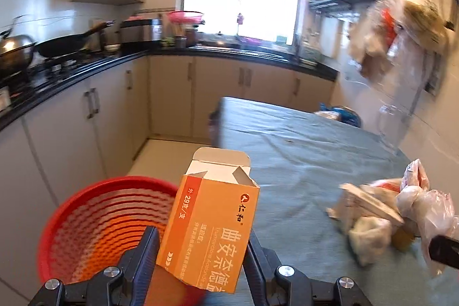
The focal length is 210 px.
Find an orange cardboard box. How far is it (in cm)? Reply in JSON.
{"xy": [212, 230], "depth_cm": 10.2}
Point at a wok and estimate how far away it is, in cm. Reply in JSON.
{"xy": [64, 43], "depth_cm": 70.1}
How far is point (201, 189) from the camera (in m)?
0.113
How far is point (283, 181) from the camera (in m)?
0.309
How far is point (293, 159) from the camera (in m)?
0.365
